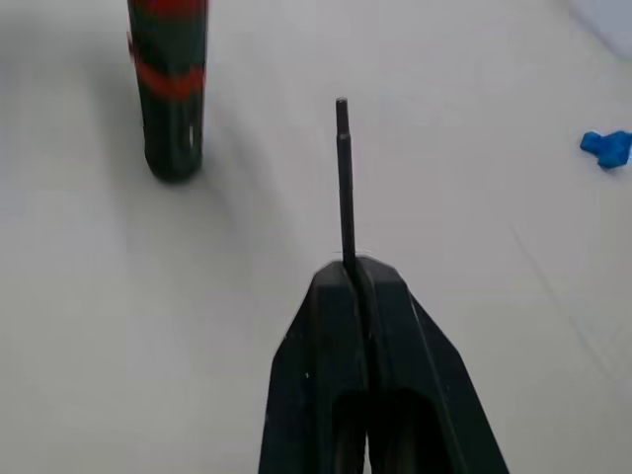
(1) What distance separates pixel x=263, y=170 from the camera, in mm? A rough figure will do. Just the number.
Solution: 251
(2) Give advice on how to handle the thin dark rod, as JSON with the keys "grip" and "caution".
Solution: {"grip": "Hold it firmly but gently, keeping it straight between the fingertips", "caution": "Avoid knocking the exposed tip, as the rod could slip or rotate"}
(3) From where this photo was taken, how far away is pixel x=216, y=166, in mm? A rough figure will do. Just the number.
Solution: 248
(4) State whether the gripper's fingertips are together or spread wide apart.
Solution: Together, nearly closed
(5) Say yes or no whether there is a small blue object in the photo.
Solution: Yes, there is a small blue object on the right side.
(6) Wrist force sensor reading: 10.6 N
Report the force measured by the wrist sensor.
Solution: 10.6 N
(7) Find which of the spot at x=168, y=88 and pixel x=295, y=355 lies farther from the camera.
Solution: spot at x=168, y=88
